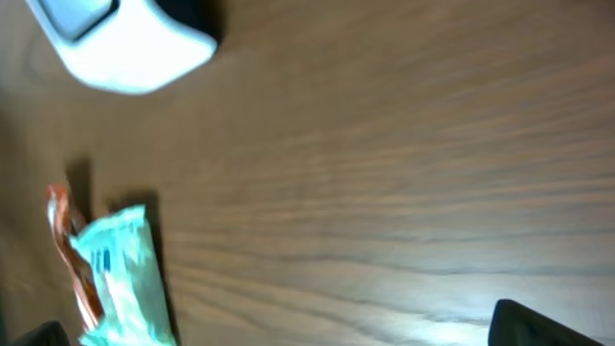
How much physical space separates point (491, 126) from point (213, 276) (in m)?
0.209

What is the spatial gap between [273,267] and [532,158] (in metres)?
0.160

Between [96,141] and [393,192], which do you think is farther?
[96,141]

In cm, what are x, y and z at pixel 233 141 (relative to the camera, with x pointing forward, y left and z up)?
(27.2, 4.9, 2.0)

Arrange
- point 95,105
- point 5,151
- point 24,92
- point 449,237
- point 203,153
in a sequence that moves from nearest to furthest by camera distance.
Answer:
point 449,237, point 203,153, point 95,105, point 24,92, point 5,151

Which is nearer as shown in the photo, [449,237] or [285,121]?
[449,237]

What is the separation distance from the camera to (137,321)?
30.7cm

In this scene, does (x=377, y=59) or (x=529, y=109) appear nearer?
(x=529, y=109)

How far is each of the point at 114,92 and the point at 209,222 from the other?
0.454ft

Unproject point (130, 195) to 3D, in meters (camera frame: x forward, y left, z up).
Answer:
(0.338, 0.150, -0.019)

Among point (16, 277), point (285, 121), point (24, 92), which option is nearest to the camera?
point (285, 121)

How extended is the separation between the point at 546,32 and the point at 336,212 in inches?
5.05

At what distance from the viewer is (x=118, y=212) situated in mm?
350

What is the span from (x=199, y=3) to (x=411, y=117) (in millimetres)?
153

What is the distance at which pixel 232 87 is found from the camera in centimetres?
26.7

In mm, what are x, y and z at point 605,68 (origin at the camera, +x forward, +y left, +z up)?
(173, -114, 40)

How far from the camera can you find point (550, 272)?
0.191 metres

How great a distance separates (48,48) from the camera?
0.370 meters

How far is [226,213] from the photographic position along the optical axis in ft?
0.934

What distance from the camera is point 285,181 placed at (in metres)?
0.256

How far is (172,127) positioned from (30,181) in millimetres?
246

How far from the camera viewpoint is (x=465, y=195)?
0.671ft

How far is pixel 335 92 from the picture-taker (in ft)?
0.759
